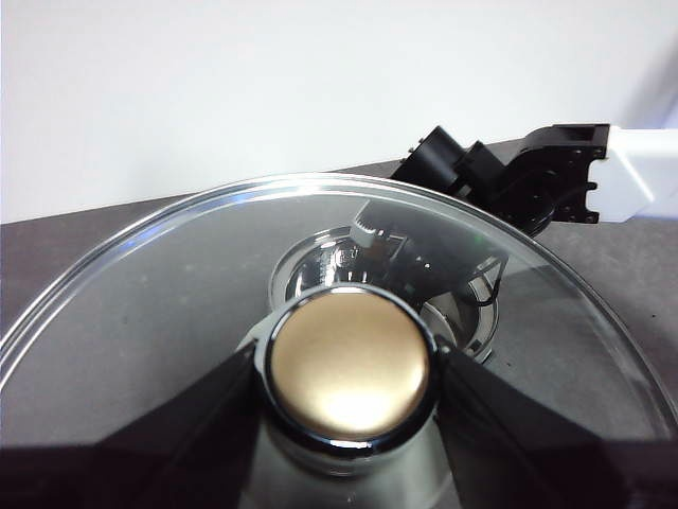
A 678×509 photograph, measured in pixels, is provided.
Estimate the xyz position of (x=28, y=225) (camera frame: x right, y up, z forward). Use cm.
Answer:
(-50.7, 4.8, 76.9)

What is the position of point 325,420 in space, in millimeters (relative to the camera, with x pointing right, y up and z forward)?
(-4, -33, 97)

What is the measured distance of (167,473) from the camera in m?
0.072

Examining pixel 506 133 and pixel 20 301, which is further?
pixel 506 133

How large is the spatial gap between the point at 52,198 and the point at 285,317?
0.812 meters

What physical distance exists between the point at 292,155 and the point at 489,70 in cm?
41.3

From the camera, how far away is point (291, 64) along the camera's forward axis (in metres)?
0.782

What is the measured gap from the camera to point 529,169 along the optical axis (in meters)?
0.353

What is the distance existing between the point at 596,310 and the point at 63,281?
199 mm

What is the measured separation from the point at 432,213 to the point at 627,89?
1.129 meters

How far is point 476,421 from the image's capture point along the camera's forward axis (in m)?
0.093

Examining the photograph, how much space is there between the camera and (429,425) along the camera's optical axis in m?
0.118

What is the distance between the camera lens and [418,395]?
10.2 cm

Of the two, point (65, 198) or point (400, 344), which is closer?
point (400, 344)

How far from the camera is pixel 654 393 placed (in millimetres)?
173

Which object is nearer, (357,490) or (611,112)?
(357,490)

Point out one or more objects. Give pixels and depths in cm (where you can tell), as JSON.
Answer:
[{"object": "lid", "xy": [160, 308]}, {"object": "round knob", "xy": [349, 362], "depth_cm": 10.5}]

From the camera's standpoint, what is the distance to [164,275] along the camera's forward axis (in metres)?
0.194
